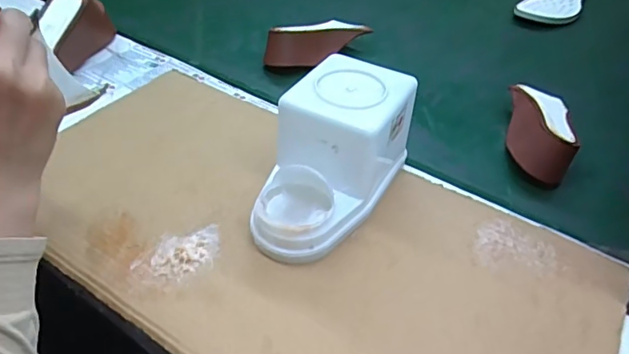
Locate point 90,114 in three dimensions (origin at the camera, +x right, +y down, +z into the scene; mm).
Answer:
(-261, -73, 568)

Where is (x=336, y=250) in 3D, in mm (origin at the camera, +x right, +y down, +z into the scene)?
(20, 65, 434)

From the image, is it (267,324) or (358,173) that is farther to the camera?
(358,173)

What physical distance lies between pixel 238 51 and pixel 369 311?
1.539ft

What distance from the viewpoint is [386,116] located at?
0.418m

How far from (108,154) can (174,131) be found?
0.075 meters

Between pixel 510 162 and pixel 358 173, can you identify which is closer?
pixel 358 173

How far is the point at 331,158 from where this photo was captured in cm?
42.6

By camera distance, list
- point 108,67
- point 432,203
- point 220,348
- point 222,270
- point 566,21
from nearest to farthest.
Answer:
point 220,348
point 222,270
point 432,203
point 108,67
point 566,21

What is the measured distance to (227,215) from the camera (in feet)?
1.503

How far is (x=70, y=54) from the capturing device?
0.620m

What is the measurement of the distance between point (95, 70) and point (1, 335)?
17.88 inches

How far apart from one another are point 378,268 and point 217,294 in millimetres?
137

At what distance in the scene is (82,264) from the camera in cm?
40.7

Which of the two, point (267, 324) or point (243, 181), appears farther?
point (243, 181)

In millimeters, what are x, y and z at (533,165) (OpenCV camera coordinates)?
(236, -12, 524)

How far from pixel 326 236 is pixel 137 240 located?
6.61 inches

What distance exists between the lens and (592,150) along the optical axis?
560 mm

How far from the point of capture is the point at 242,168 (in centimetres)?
50.9

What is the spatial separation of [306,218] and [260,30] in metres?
0.446

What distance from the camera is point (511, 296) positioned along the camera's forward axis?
403 millimetres

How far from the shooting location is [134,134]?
54.5 centimetres

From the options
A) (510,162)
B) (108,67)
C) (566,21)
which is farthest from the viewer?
(566,21)
